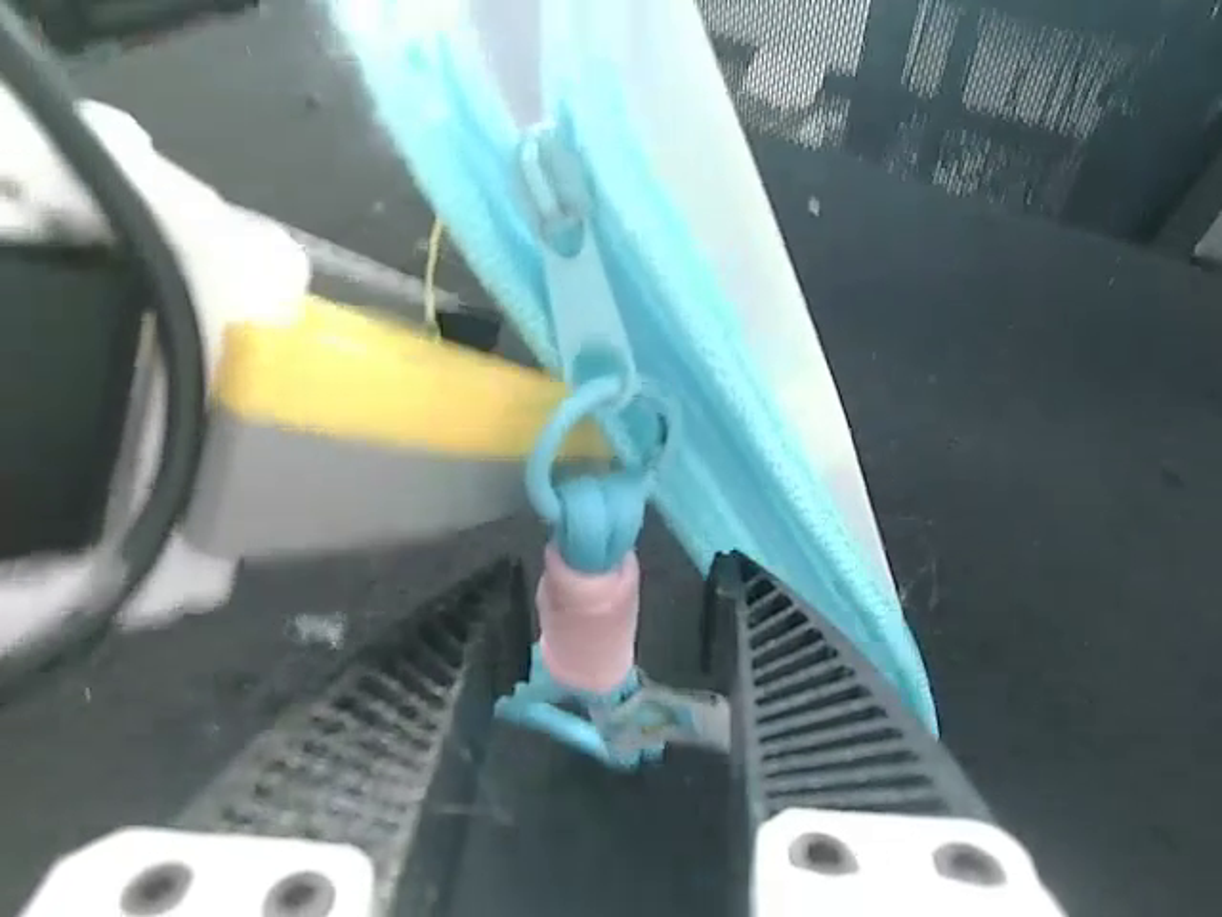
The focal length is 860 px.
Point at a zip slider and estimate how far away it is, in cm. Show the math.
Location: (592, 339)
Endpoints: (541, 124), (599, 376)
Span in the image = sqrt((599 - 541)^2 + (376 - 124)^2) = 259 px
Physical span: about 3.4 cm
Depth = focal length * physical span / span in the image = 860 * 3.4 / 259 = 11.3 cm
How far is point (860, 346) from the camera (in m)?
0.327
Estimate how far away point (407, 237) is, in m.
0.401
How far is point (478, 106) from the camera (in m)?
0.107
